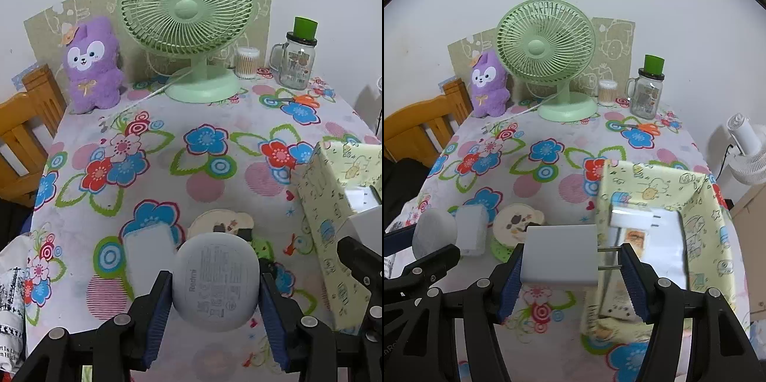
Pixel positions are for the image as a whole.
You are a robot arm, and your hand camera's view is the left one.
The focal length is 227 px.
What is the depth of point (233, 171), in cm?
33.8
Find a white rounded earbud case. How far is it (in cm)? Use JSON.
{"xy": [215, 281], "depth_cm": 10.8}
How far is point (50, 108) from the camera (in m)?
0.42
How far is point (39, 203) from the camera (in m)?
0.31
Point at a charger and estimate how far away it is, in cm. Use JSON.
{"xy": [376, 231], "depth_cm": 11.8}
